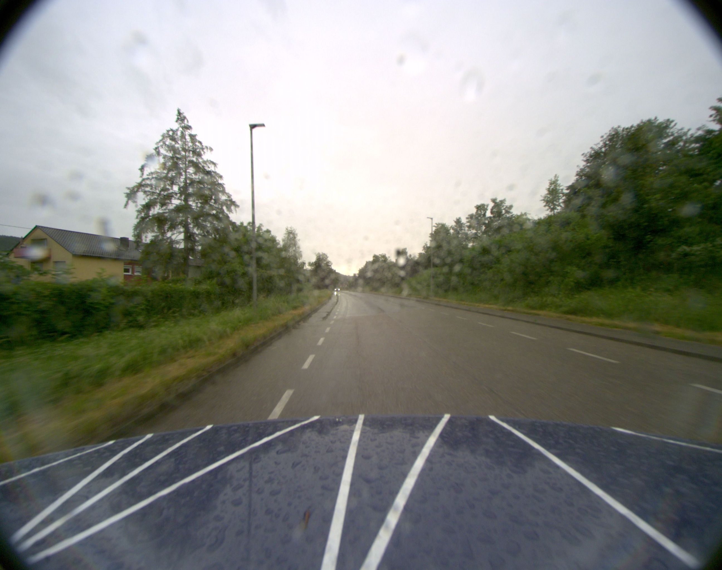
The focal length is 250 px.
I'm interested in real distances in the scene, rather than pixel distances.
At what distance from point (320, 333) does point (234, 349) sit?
12.4ft

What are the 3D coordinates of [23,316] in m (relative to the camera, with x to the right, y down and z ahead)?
(-7.45, 0.64, 5.58)

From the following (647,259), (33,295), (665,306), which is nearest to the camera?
(33,295)

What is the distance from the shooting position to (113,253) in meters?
30.9

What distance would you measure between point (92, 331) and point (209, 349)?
4.33 metres

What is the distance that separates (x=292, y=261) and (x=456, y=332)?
2914 centimetres

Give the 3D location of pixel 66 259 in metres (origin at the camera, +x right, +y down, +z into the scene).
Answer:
(-31.86, -3.08, 27.27)

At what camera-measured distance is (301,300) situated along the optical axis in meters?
15.9

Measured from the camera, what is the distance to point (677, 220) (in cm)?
939

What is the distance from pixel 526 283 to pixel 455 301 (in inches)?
257

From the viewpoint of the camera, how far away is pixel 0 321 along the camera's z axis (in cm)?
526

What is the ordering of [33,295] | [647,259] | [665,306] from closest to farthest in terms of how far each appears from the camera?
1. [33,295]
2. [665,306]
3. [647,259]

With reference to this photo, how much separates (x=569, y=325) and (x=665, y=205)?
6201mm

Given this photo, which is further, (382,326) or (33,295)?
(382,326)

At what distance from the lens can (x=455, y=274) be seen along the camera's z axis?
2613 centimetres

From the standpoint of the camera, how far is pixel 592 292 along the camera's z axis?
1152 centimetres

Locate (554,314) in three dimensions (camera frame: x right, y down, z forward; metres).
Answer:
(8.18, 1.14, 10.78)

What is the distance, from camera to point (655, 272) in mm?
10638

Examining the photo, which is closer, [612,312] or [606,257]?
[612,312]

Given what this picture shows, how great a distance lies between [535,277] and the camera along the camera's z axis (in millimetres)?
13694

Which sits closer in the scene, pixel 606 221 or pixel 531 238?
pixel 606 221

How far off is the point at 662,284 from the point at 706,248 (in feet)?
9.41

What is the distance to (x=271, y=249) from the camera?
4139 centimetres
